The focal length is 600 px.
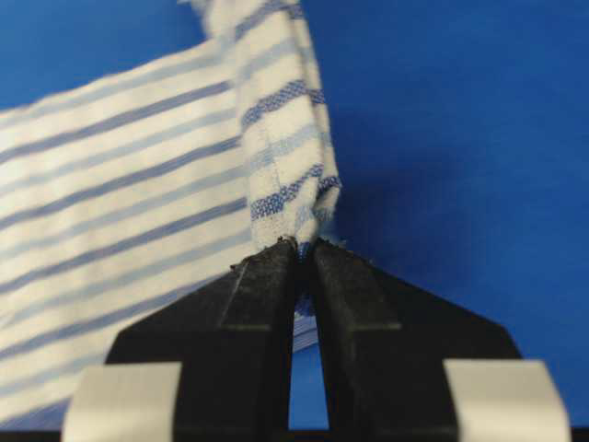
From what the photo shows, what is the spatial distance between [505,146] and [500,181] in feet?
0.054

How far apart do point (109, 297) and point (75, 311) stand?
0.014 m

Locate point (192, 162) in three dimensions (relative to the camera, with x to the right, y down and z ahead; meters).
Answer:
(-0.041, -0.028, 0.250)

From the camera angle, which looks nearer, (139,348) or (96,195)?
(139,348)

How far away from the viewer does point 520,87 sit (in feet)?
0.868

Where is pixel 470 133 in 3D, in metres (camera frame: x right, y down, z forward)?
(0.078, -0.041, 0.258)

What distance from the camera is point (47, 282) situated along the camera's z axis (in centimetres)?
23.6

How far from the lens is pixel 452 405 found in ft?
0.231

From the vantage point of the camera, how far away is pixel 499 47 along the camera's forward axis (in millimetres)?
270

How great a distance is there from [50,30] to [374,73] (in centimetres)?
14.8

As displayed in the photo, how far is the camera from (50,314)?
0.233 meters

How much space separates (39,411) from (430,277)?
15.8cm

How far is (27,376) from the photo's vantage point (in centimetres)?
22.6

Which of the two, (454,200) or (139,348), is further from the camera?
(454,200)

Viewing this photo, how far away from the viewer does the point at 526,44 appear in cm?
27.1

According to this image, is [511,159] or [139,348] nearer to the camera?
[139,348]

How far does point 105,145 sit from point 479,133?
0.524ft

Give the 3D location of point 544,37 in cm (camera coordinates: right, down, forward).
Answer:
(11.5, -8.7, 27.2)

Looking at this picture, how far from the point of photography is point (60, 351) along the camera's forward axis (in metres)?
0.229

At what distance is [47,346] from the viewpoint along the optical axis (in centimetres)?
22.9

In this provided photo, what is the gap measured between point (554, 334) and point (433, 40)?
0.453ft
